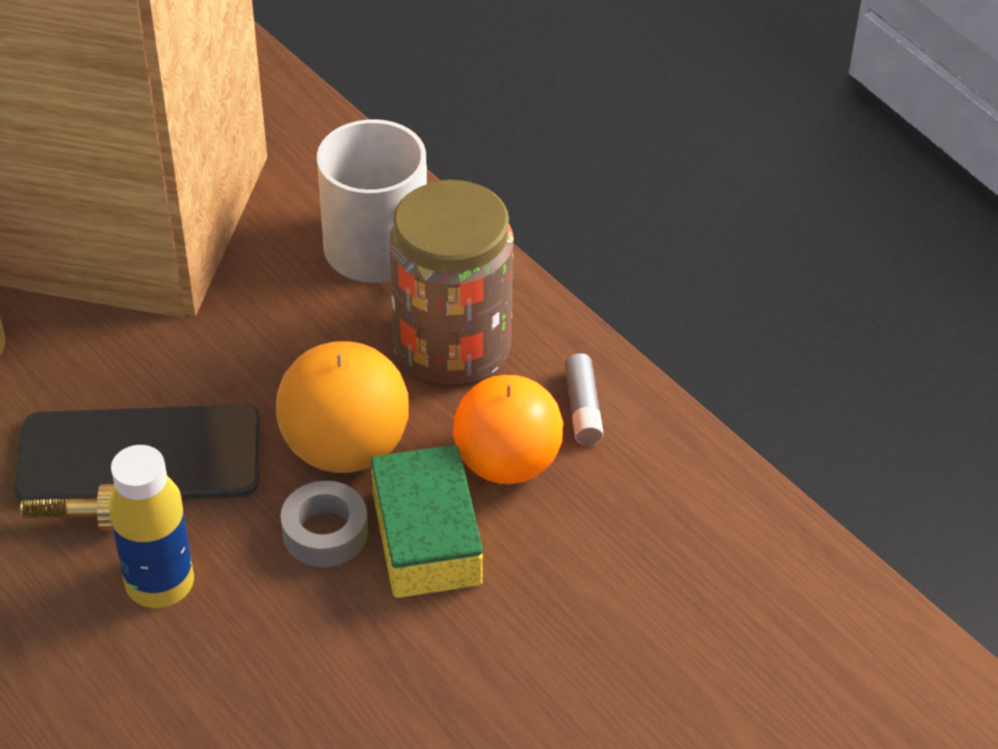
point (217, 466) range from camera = 4.3 ft
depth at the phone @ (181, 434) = 4.4 ft
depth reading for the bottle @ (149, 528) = 3.9 ft
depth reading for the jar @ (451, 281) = 4.3 ft
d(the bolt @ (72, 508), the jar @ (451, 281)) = 0.9 ft
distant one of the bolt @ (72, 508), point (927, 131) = Point (927, 131)
